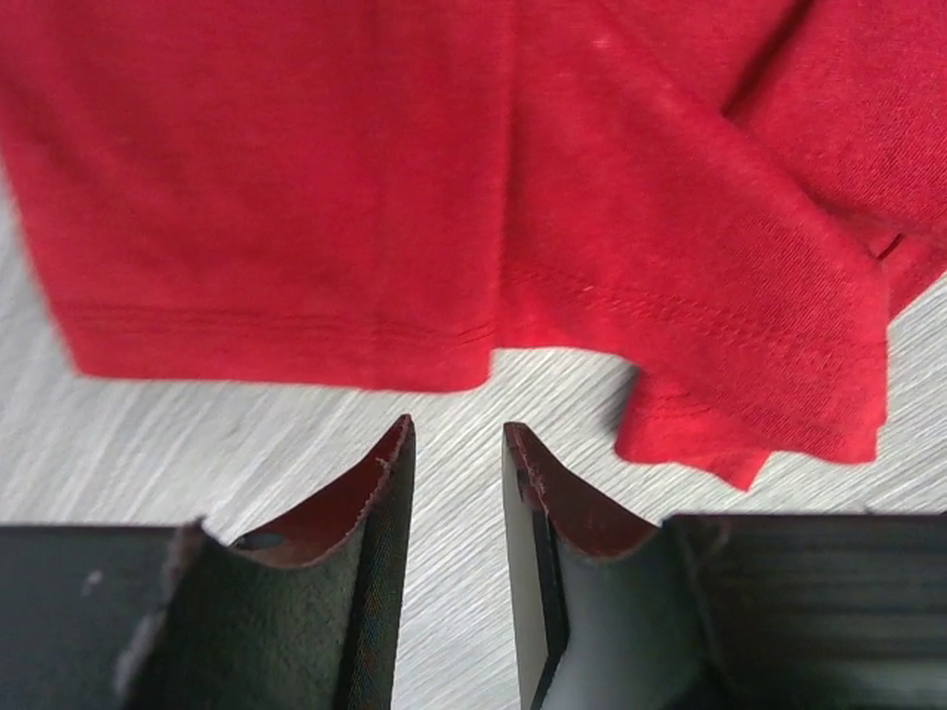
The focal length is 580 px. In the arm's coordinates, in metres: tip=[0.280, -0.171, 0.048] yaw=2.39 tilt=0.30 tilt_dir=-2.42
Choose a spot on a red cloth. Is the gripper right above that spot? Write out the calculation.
Red cloth: at (357, 193)
Spot straight below the gripper: (459, 363)
Error right in the image ≈ -0.026 m
Error up in the image ≈ 0.053 m
Image right, in the arm's axes = (cos(yaw), sin(yaw)) = (cos(2.39), sin(2.39)) = (-0.731, 0.683)
Image up, in the arm's axes = (-sin(yaw), cos(yaw)) = (-0.683, -0.731)
Move = error right × image right + error up × image up = -0.026 × (-0.731, 0.683) + 0.053 × (-0.683, -0.731) = (-0.017, -0.057) m
Goal = tip + move = (0.280, -0.171) + (-0.017, -0.057) = (0.263, -0.228) m
Distance to move = √((-0.017)² + (-0.057)²) = 0.059 m
Lined up (within 0.02 m)? 0.059 ≥ 0.02, so no
